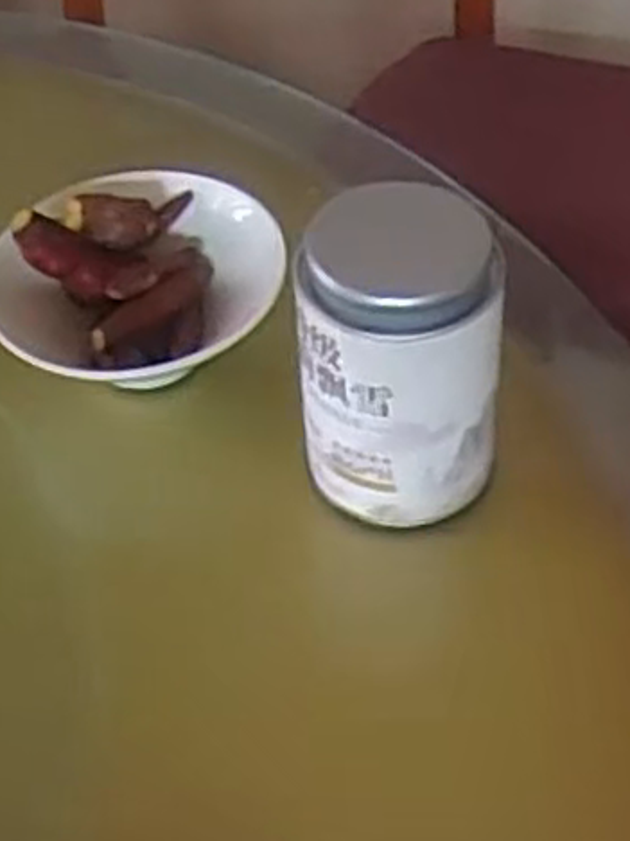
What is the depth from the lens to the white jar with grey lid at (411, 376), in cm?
66.5
